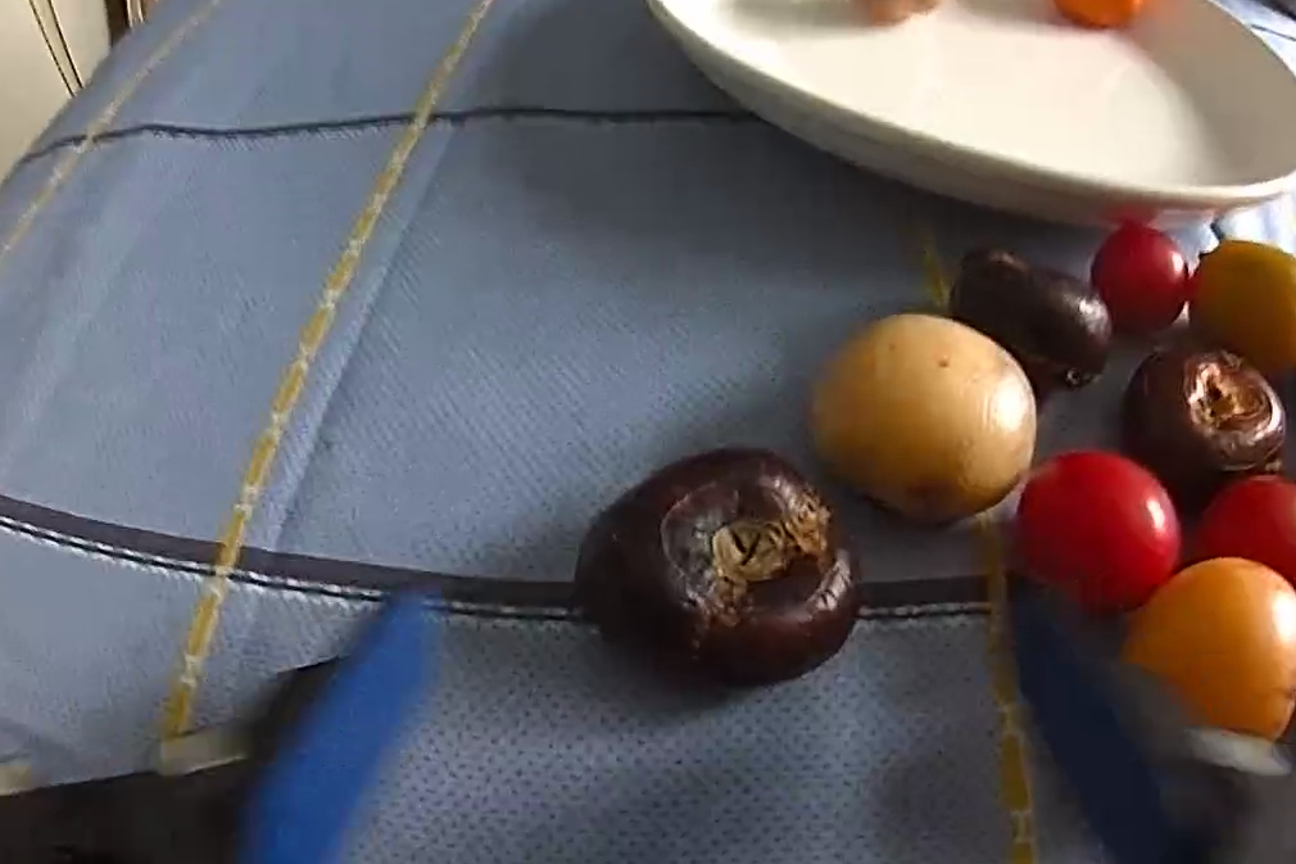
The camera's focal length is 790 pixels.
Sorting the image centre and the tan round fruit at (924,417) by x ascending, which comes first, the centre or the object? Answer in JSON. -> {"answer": "the centre"}
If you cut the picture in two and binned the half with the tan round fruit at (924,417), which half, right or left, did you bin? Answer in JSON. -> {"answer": "right"}
